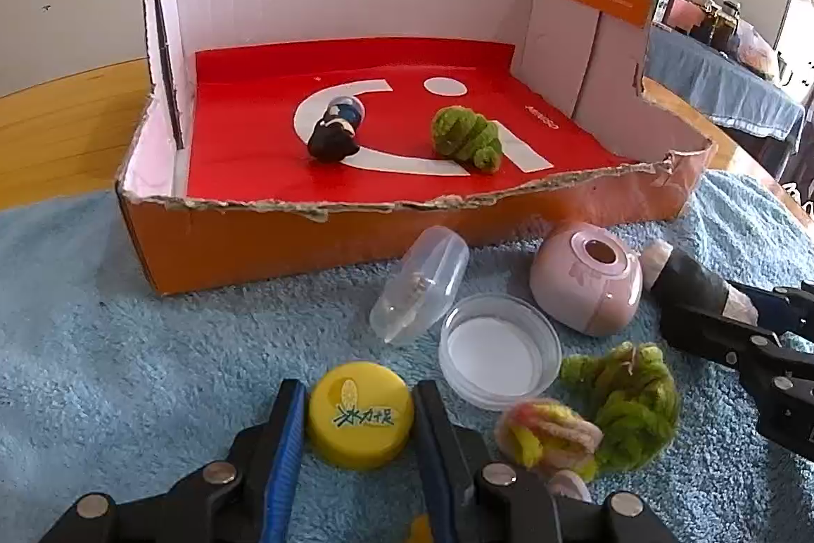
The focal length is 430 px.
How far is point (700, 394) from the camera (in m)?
0.127
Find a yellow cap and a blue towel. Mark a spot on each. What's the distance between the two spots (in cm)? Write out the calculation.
Yellow cap: at (360, 415), depth: about 11.0 cm
Blue towel: at (5, 358), depth: about 12.3 cm
Difference across the image: about 13.5 cm
Depth difference = 12.3 - 11.0 = 1.3 cm
Distance = sqrt(difference across the image^2 + depth difference^2) = sqrt(13.5^2 + 1.3^2) = 13.6 cm
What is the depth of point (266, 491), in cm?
7.3
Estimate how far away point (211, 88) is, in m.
0.275
